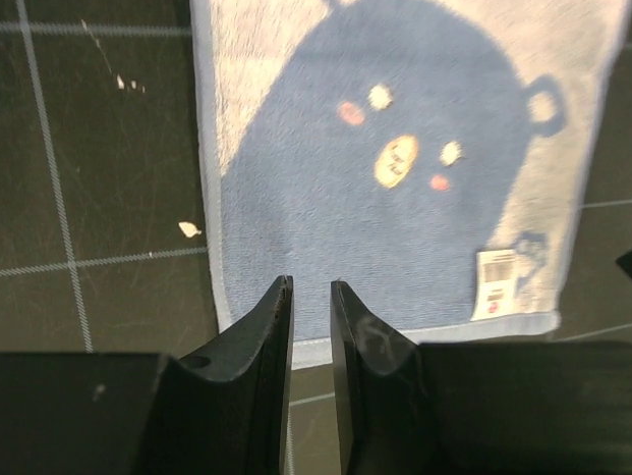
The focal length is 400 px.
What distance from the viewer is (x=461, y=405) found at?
31mm

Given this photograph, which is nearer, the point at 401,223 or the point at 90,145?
the point at 90,145

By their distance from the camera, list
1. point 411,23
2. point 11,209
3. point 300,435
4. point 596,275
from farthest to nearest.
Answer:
point 596,275 > point 300,435 > point 411,23 > point 11,209

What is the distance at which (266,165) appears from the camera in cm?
21.7

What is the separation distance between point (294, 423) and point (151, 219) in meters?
0.157

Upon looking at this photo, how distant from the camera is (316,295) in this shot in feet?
0.797

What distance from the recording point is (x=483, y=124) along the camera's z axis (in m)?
0.250

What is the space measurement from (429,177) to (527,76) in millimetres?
92

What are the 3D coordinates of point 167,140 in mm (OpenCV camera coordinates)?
(-74, -49, 201)

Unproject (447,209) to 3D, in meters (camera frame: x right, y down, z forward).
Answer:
(0.084, -0.018, 0.256)

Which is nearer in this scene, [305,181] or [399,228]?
[305,181]

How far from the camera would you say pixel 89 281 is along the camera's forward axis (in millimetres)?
204

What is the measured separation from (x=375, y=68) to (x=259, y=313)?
168 millimetres

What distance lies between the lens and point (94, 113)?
0.189 metres

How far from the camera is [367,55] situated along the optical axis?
0.722 feet

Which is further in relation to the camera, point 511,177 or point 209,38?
point 511,177

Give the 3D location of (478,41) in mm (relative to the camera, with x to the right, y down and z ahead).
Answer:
(97, -117, 237)

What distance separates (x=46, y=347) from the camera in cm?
20.5

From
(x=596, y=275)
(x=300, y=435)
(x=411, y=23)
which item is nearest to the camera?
(x=411, y=23)

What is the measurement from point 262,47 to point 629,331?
0.371m

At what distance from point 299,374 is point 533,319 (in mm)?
184

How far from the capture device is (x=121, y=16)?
0.603 ft

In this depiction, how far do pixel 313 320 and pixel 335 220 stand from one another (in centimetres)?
6.3
